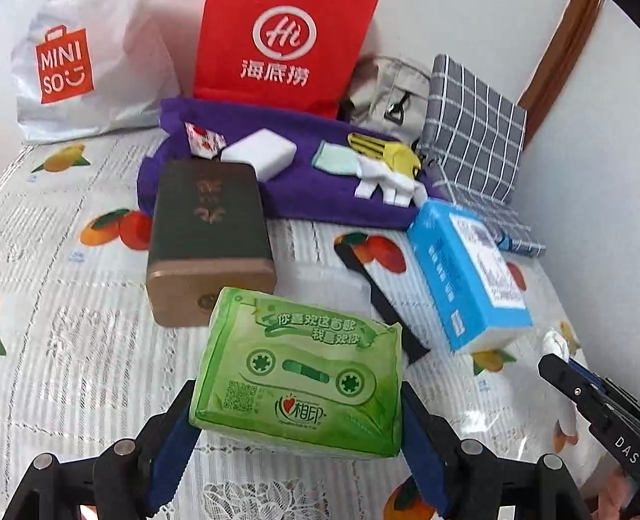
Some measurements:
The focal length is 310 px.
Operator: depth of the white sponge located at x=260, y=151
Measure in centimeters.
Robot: 31.7 cm
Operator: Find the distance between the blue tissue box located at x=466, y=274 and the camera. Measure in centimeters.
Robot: 25.9 cm
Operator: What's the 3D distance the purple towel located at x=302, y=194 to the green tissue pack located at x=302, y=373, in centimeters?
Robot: 21.9 cm
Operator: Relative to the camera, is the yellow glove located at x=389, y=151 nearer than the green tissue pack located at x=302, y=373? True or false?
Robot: false
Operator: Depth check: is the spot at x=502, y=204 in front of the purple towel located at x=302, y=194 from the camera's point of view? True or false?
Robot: false
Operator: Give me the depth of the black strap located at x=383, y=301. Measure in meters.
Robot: 0.280 m
